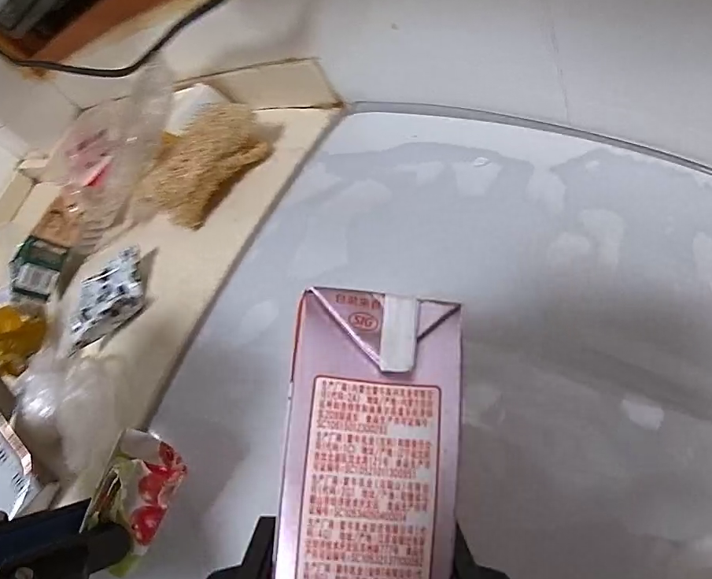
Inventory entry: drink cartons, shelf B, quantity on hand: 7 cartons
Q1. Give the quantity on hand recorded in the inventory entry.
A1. The recorded quantity on hand is 7 cartons.

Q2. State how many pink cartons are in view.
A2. One pink carton.

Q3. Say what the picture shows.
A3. A pink carton with printed red text is in front of a pale grey surface, with a cream ledge to the left holding assorted packets, plastic bags and a tan fibrous item.

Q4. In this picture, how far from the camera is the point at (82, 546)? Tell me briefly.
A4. I'd estimate 14.6 cm.

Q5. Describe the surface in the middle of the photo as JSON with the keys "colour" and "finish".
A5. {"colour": "light grey", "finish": "smooth, with patchy marks"}

